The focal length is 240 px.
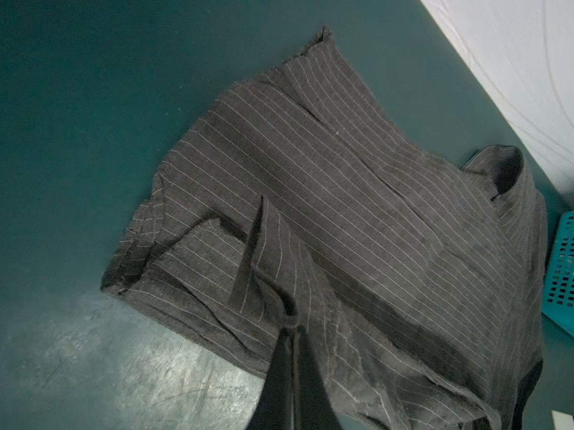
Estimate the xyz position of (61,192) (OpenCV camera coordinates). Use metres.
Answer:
(-0.171, -0.016, 0.187)

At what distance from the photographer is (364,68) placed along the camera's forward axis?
28.7cm

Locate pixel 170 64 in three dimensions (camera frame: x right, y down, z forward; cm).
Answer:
(-10.2, -12.4, 21.1)

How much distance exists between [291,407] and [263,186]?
0.19 m

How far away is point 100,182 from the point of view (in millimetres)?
195

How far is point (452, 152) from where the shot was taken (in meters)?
0.35

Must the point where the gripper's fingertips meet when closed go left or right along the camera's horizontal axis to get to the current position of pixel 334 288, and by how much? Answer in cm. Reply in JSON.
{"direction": "right", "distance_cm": 5.2}

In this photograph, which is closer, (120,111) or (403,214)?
(120,111)

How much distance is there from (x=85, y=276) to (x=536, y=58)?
1.903ft

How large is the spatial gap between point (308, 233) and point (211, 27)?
0.21 metres

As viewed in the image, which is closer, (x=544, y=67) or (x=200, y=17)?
(x=200, y=17)

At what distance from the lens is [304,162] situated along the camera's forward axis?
0.847 feet

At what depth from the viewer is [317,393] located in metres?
0.07

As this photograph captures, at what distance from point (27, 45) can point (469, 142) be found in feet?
1.67

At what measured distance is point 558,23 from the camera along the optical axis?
28.4 cm

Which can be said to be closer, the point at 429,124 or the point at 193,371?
the point at 193,371

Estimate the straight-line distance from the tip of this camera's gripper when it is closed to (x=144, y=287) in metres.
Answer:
0.14

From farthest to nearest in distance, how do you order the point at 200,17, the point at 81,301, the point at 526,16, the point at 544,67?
1. the point at 544,67
2. the point at 526,16
3. the point at 200,17
4. the point at 81,301

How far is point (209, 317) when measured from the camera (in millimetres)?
223

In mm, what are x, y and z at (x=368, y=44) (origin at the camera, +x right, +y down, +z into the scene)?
(101, -196, 289)

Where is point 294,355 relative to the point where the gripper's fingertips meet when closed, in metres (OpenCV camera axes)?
(0.001, -0.005, -0.015)

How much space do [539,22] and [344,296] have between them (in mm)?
406

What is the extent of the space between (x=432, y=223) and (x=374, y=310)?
0.14 meters

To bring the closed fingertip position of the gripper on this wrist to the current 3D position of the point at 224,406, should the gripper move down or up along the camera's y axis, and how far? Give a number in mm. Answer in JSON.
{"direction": "down", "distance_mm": 122}

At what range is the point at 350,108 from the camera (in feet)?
0.92

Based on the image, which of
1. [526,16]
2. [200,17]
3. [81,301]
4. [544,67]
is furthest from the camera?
[544,67]

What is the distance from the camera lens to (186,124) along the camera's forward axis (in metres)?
0.22
